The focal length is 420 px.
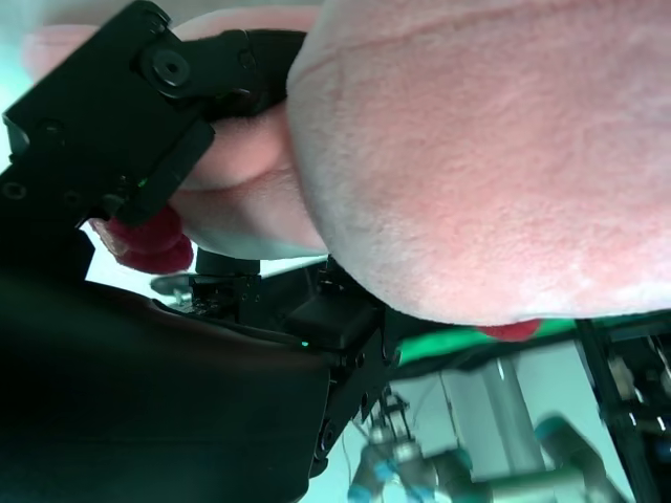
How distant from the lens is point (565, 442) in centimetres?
112.8

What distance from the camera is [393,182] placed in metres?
0.073

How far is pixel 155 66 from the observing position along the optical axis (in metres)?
0.066

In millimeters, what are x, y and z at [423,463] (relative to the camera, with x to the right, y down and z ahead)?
(200, 496, 974)

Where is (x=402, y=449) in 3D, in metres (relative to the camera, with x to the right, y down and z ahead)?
(0.152, 0.466, 0.985)

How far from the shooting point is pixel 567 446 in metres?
1.115

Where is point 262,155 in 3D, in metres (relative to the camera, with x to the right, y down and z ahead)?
(-0.015, -0.020, 0.084)

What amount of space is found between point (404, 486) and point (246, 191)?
104.6 centimetres

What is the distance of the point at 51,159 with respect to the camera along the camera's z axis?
60mm

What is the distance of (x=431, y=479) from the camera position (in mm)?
957

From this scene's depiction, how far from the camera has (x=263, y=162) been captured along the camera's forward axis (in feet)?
0.280

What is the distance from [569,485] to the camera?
3.370ft

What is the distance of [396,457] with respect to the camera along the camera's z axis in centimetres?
98.1
